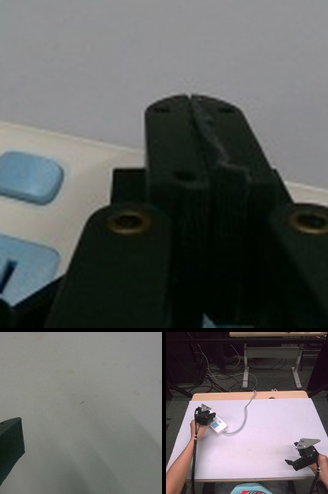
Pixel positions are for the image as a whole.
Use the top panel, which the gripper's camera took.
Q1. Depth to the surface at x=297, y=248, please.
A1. 6.9cm

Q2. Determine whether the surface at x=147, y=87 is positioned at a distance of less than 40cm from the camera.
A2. yes

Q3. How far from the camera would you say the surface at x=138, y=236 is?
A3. 7.0cm

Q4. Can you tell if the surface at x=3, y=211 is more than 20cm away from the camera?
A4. no

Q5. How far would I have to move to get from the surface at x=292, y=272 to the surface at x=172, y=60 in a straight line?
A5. 13.5cm

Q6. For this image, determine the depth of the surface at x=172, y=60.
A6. 19.1cm

